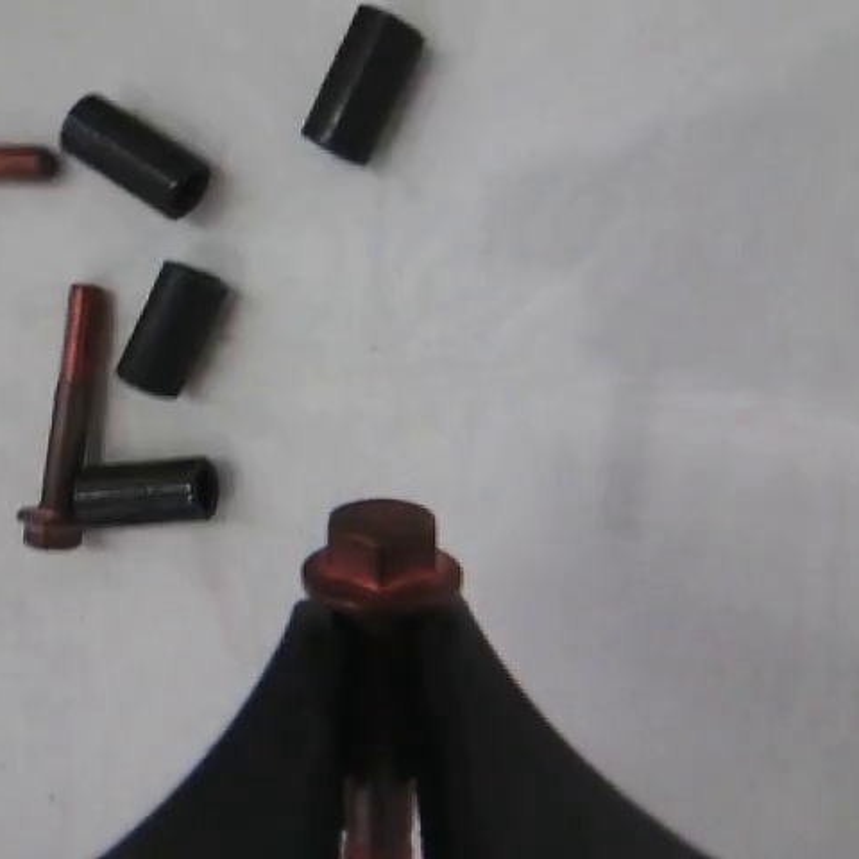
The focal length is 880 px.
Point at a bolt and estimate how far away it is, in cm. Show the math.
Pixel: (51, 527)
Endpoints: (47, 547), (77, 284)
Size in pixels = √((77 - 47)² + (547 - 284)²) = 265 px
Real size ≈ 7.1 cm
Depth = focal length × real size / size in pixels = 880 × 7.1 / 265 = 23.6 cm
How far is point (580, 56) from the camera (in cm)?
21.2
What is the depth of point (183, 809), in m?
0.068
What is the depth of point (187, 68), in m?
0.232
